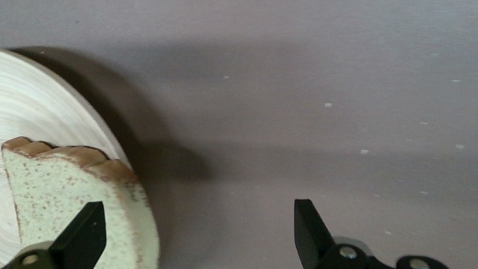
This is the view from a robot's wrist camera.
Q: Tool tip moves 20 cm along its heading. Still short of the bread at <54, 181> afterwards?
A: no
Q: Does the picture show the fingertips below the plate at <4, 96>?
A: yes
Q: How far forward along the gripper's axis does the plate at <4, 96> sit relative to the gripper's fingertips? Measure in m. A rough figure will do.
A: 0.10 m
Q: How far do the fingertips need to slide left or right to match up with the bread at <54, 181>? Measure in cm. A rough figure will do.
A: left: 11 cm
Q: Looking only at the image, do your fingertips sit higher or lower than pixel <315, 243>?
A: higher
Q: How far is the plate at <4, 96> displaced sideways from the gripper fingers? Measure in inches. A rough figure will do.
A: left: 6 in
